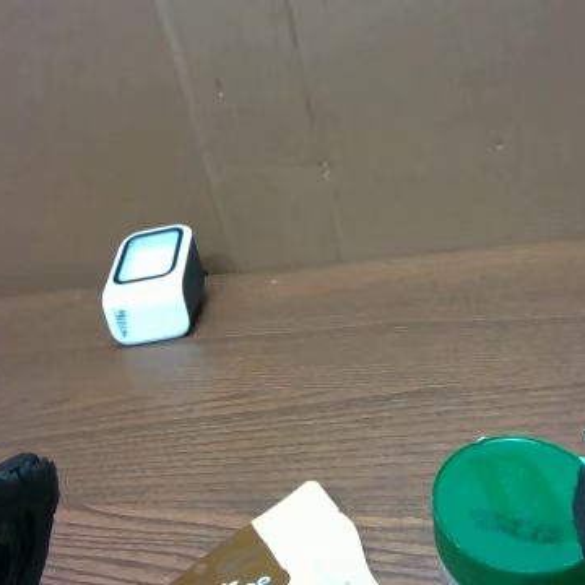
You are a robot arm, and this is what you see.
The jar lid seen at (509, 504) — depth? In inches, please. About 7.7 inches.
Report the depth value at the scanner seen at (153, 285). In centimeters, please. Depth: 54.6 centimeters.
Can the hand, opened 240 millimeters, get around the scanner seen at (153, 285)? Yes.
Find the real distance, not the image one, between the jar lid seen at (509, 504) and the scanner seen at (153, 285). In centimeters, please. 43.6 centimeters
